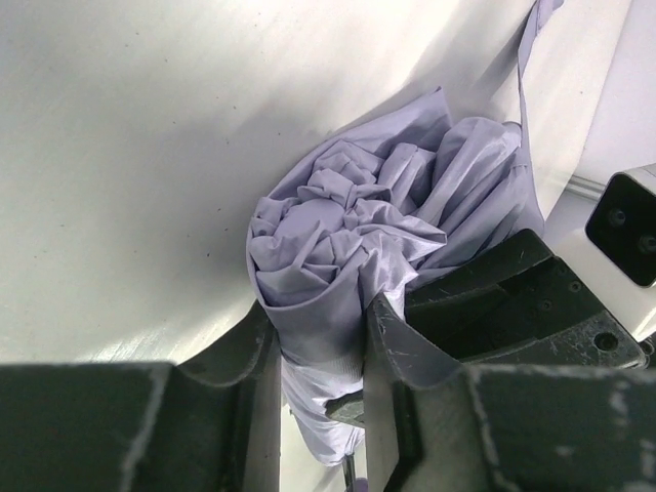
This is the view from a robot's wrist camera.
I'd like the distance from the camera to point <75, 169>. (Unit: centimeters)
About 8.6cm
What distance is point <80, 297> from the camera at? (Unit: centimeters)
About 9.9cm
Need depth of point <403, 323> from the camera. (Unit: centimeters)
About 10.7cm
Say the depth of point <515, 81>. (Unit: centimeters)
About 27.8cm
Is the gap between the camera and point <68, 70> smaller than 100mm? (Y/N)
Y
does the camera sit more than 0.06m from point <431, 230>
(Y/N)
Y
